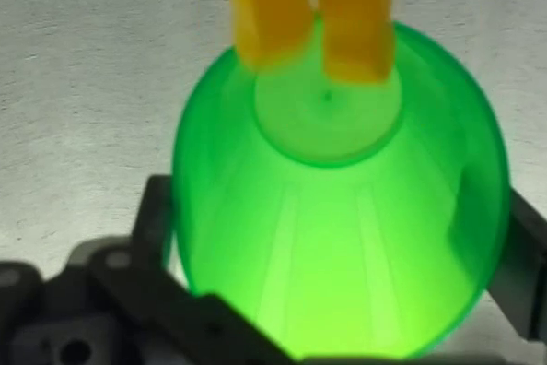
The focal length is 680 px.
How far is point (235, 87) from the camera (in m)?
0.152
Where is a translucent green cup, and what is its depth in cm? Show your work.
Pixel: (343, 177)
Edges: (173, 190), (509, 190)
Size in pixels = 509 - 173 = 336 px
Real size: about 7.0 cm
Distance = focal length * real size / size in pixels = 680 * 7.0 / 336 = 14.2 cm
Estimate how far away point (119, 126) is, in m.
1.069
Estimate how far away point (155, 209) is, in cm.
14.0
